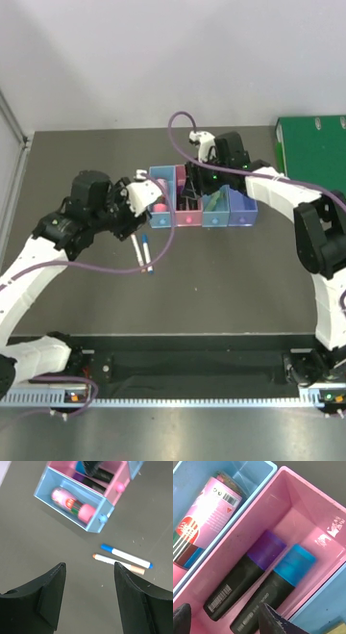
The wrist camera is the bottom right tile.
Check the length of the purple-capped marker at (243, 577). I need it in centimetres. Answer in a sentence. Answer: It's about 10.6 centimetres long.
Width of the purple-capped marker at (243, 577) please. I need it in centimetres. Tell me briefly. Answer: Close to 2.5 centimetres.
